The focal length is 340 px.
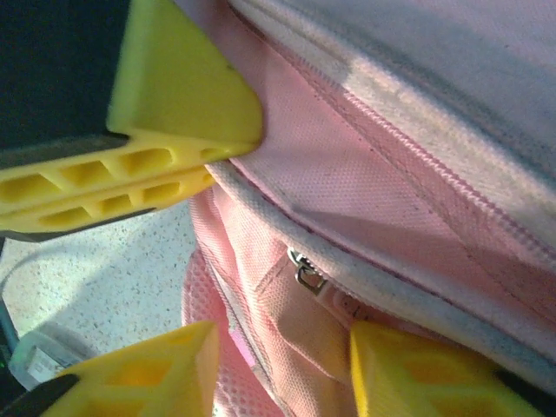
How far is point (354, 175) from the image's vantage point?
0.074 m

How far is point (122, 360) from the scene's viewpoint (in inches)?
2.81

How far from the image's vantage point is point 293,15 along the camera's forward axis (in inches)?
2.91

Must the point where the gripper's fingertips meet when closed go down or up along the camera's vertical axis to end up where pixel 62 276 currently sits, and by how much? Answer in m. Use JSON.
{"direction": "down", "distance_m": 0.032}

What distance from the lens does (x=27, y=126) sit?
5.4 centimetres

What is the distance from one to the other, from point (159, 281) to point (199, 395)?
0.739ft

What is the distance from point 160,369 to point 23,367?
1.108 feet

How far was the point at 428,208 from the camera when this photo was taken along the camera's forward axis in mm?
62

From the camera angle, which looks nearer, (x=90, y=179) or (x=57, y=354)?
(x=90, y=179)

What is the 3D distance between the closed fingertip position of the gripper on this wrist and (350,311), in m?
0.020

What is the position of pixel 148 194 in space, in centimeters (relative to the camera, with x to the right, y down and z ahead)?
(-3.5, -0.5, 9.0)

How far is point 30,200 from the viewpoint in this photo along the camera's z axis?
69mm

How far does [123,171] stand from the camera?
7.1 cm

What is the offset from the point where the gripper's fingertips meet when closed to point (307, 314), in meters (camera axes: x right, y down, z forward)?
(0.007, -0.004, 0.010)

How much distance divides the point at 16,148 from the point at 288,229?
51 mm

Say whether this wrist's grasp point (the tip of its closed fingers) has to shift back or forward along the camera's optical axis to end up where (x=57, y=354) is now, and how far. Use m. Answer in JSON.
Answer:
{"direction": "forward", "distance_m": 0.206}

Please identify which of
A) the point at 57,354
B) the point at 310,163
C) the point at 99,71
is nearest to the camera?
the point at 99,71

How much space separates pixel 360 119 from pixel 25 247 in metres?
0.455

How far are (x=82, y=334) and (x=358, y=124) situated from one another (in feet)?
1.106

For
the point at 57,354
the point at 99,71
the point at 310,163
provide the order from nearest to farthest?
the point at 99,71, the point at 310,163, the point at 57,354

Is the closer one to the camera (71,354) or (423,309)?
(423,309)

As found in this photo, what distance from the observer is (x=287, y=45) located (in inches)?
3.22

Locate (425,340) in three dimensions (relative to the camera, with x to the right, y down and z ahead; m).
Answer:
(0.033, 0.029, 0.076)

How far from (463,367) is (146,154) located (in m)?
0.077

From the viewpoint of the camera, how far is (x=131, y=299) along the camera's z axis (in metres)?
0.296

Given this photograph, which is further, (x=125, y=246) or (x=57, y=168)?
(x=125, y=246)

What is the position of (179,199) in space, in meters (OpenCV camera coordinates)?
(-0.029, -0.004, 0.098)
